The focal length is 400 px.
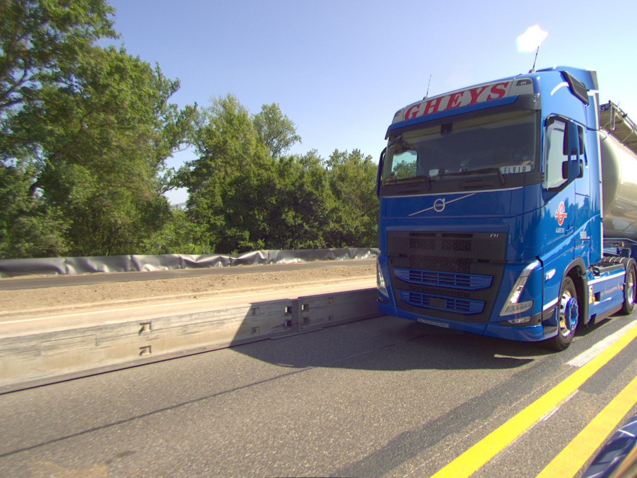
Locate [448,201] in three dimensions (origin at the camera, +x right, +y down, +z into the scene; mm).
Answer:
(1769, -493, 5384)

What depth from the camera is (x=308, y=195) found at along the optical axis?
1861 cm

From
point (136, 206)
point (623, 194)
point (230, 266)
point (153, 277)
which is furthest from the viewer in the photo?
point (136, 206)

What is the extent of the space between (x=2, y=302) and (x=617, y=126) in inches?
507

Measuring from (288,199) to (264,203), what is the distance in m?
1.13

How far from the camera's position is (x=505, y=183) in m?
4.82

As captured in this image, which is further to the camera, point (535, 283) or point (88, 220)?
point (88, 220)

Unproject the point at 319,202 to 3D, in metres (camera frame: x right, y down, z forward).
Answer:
(0.04, -1.68, 19.07)

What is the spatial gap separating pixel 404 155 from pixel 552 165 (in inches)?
82.1

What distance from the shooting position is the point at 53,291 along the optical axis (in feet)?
27.5

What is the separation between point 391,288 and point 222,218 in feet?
42.2

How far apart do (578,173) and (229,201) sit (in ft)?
49.4

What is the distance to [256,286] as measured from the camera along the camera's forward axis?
10563mm

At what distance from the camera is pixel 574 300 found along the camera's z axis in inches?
208

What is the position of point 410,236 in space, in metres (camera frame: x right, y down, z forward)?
(1.36, -0.03, 5.86)

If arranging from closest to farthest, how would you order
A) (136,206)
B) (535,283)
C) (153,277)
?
(535,283) → (153,277) → (136,206)

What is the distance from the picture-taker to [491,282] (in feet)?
16.2

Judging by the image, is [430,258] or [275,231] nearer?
[430,258]

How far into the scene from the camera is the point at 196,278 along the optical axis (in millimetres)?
10762

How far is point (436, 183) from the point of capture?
18.1 feet

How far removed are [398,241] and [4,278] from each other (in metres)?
10.3

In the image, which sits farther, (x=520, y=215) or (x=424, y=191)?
(x=424, y=191)

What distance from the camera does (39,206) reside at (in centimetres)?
1268
